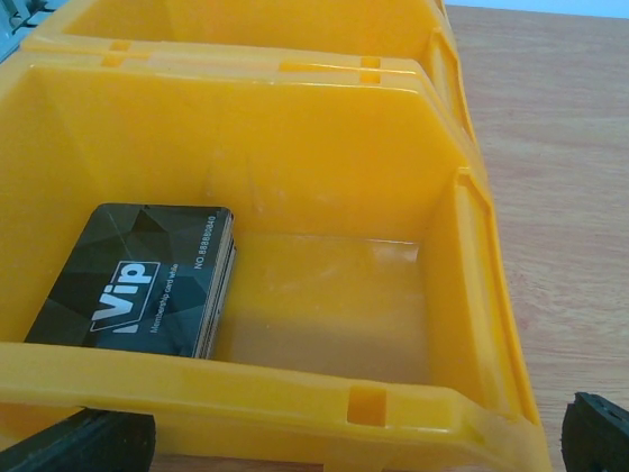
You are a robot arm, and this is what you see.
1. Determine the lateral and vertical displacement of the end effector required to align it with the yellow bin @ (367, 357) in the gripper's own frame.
Right by 0.3 cm, down by 3.4 cm.
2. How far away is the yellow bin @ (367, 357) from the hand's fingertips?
Roughly 7.3 cm.
